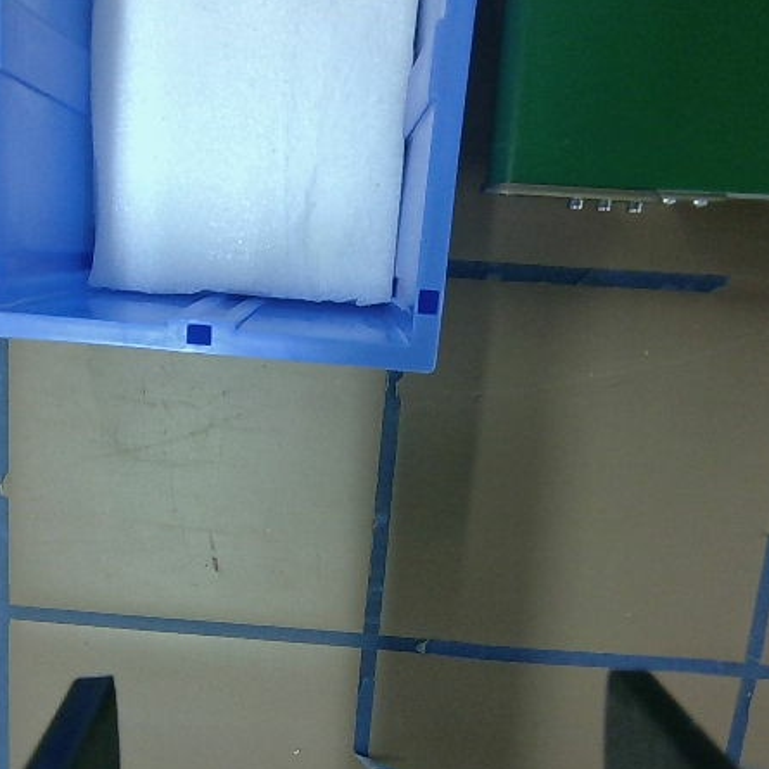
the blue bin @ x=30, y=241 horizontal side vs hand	left
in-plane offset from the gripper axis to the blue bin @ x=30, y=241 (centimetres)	left by 13.6, up by 11.0
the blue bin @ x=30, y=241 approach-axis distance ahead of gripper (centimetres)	22.5
